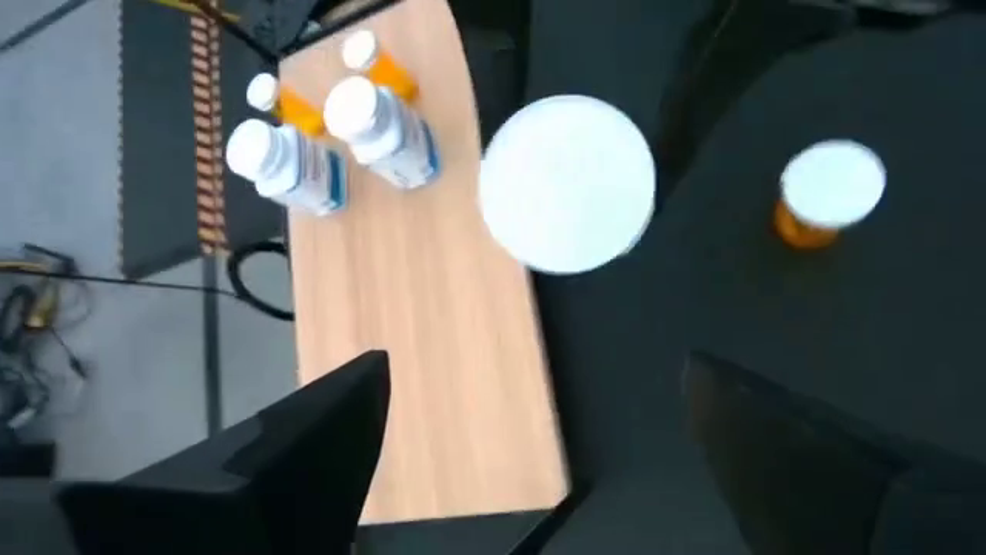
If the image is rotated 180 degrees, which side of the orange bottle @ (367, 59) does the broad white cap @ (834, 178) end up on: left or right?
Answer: left
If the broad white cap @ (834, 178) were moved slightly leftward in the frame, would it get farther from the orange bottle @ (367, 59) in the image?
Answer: no
